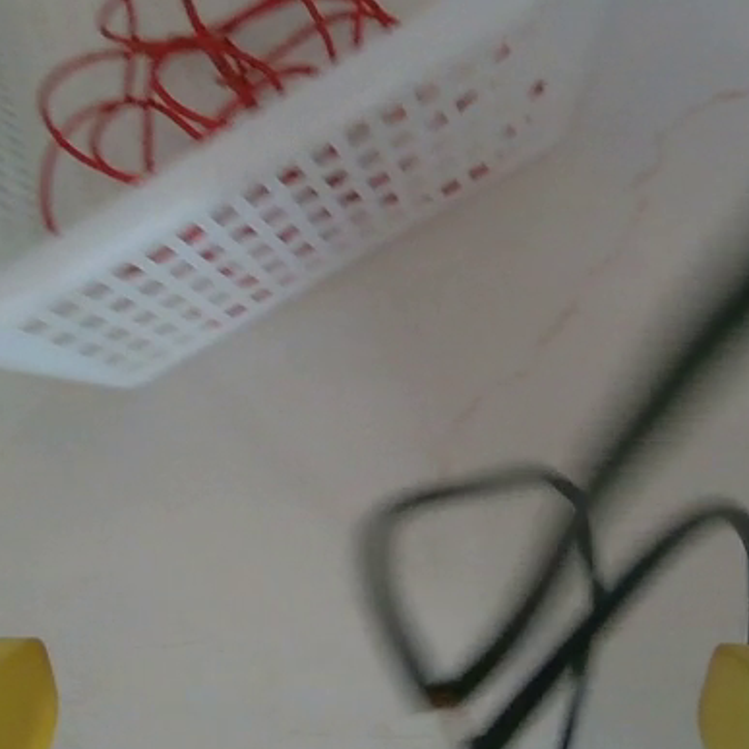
<question>What translation, sideways and vertical only, points the jaws at the basket @ column 237, row 237? Give it in centimeters.</question>
<answer>left: 3.9; up: 2.0</answer>
<question>6 centimeters forward along the gripper axis — would that still leave it short of the basket @ column 237, row 237? (Y/N)</question>
<answer>Y</answer>
